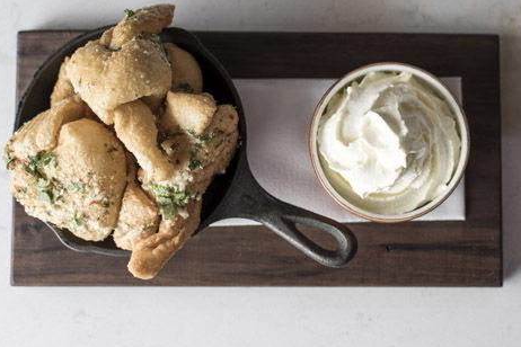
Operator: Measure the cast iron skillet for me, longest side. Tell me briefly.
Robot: About 247 millimetres, I think.
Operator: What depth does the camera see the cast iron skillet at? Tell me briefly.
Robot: Close to 706 millimetres.
